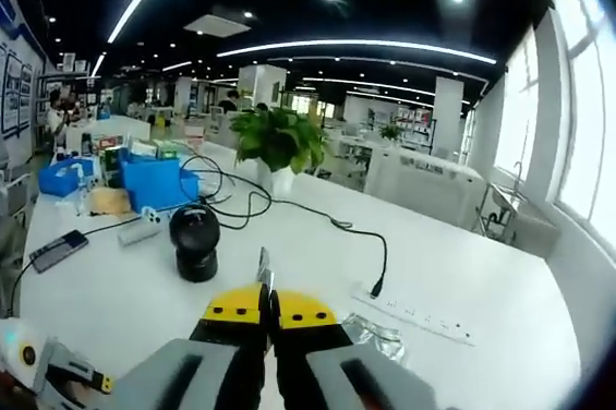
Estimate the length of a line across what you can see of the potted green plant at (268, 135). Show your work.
Actual span ≈ 28.5 cm
Opposite edges: (245, 112), (302, 169)
Span in the image = √((302 − 245)² + (169 − 112)²) = 81 px
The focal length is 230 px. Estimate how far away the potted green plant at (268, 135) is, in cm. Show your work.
Depth = focal length × actual span / span in the image = 230 × 28.5 / 81 = 80.9 cm
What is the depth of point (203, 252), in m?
0.373
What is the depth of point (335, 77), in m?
4.894
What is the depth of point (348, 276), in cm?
44.2
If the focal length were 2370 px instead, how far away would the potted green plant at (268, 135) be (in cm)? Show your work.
Depth = focal length × actual span / span in the image = 2370 × 28.5 / 81 = 833.9 cm
